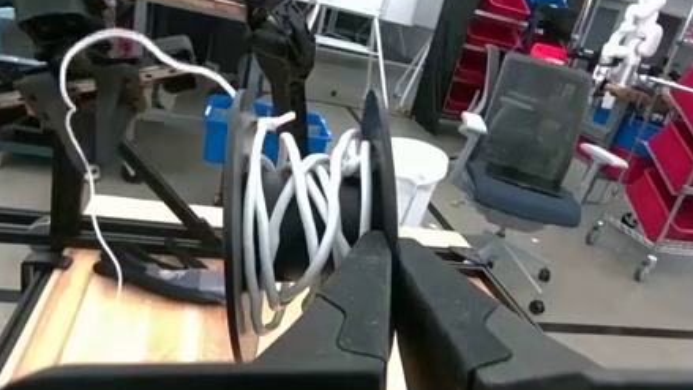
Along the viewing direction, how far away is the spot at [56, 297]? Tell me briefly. 674 mm from the camera.
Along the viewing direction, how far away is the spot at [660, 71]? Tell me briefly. 3228 mm from the camera.
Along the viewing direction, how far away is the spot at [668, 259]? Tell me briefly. 3387 mm from the camera.
